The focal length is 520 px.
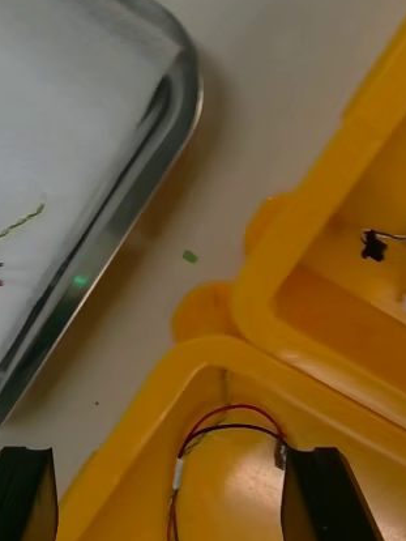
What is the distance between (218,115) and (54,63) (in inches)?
3.22

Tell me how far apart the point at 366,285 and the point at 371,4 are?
0.134 m

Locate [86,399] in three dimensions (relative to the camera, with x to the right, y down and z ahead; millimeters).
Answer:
(-70, 76, 314)

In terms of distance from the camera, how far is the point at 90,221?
25.7 centimetres

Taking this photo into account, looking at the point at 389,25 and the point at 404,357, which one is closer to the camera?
the point at 389,25

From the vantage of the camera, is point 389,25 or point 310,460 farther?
point 389,25

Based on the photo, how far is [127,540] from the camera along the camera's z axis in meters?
0.353

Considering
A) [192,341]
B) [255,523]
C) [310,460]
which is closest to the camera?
[310,460]

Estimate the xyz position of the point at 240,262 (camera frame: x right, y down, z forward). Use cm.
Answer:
(1.9, -0.5, 27.2)

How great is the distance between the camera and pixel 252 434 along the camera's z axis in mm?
312

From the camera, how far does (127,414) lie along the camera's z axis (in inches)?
9.07

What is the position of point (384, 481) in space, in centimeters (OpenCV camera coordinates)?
(10.5, 12.2, 32.0)

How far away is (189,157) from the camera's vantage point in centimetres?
25.0

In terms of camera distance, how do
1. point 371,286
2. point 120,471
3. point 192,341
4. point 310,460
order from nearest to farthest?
1. point 310,460
2. point 192,341
3. point 120,471
4. point 371,286

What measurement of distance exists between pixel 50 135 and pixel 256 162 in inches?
4.02

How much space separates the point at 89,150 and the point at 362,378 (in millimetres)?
160

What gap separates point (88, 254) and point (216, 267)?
0.231ft

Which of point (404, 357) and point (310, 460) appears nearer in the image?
point (310, 460)

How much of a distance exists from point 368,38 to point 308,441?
0.219 metres

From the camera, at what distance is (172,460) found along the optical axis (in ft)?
1.061

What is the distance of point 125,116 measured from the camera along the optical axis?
0.240m

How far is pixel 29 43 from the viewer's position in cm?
22.7

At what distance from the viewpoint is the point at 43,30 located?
225 mm
